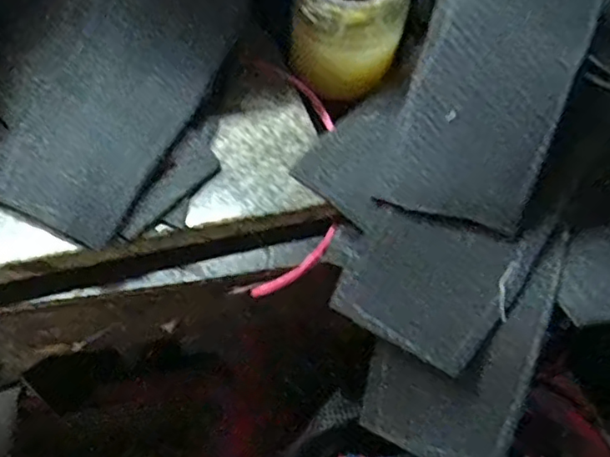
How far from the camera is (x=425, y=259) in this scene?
14.56 inches

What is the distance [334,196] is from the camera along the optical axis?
0.379m

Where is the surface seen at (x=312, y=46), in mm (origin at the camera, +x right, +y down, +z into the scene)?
(3, -119, 415)

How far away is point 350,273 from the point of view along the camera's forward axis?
366 millimetres

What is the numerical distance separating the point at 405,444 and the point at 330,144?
0.197 metres

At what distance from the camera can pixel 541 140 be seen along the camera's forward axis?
1.216ft

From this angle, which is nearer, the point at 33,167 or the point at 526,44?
the point at 33,167

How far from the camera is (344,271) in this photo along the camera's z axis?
367 mm

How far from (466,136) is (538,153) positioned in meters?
0.042

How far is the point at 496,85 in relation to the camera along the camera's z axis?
0.374 metres

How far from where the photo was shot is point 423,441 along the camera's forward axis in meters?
0.362

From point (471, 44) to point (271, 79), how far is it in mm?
126

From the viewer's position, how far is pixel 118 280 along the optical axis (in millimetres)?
348

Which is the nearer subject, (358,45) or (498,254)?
(498,254)

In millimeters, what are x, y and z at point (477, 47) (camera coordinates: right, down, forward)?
(99, -104, 379)

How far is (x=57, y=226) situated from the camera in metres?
0.330

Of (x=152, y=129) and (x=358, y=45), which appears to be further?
(x=358, y=45)

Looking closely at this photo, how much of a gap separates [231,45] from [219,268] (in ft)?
0.473

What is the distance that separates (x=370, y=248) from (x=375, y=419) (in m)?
0.109

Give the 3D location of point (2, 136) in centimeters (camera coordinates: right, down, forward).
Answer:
(-18.6, -5.7, 35.1)

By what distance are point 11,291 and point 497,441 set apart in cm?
30.0
